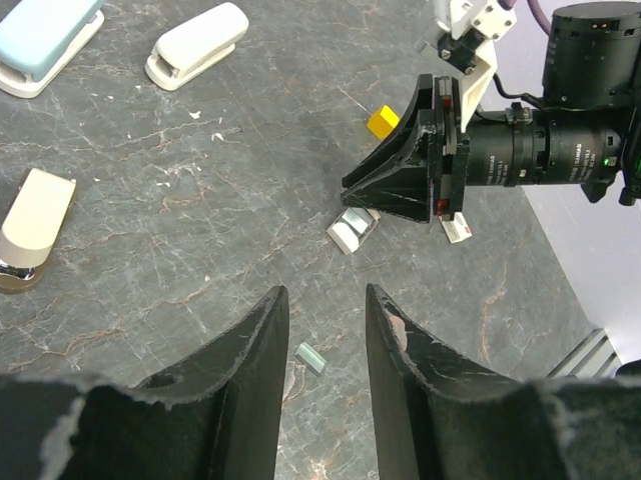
farthest of the spot at <111, 79> and the spot at <319, 65>	The spot at <319, 65>
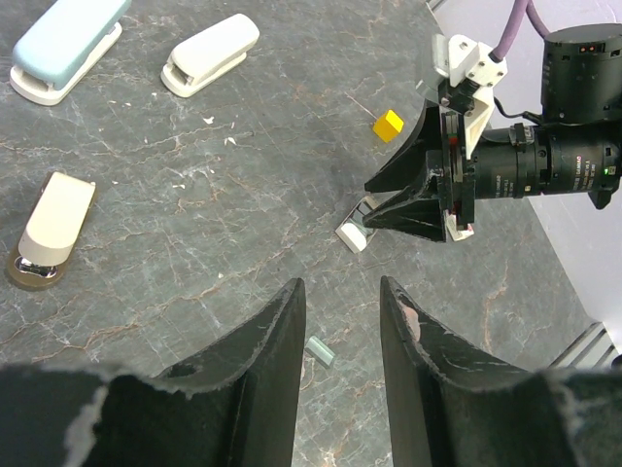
farthest of the spot at <209, 100> and the spot at <618, 98>	The spot at <209, 100>
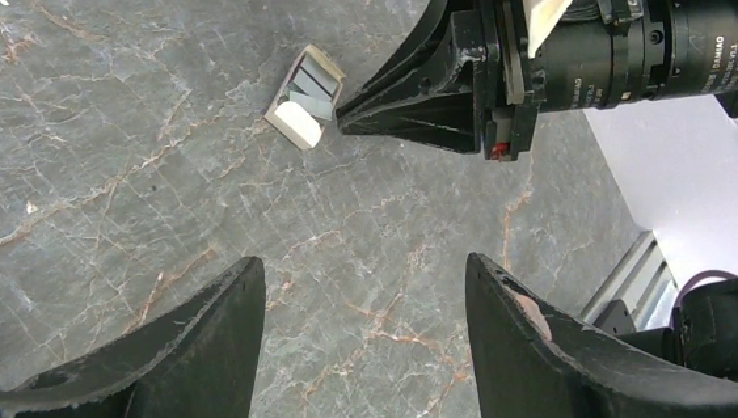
farthest of the spot at <572, 64> and the spot at <219, 302>	The spot at <572, 64>
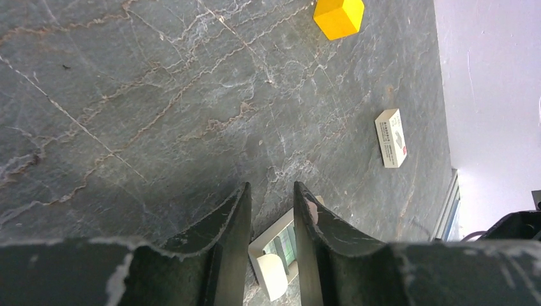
farthest of the spot at <205, 87> and the spot at <499, 159>	The spot at <499, 159>
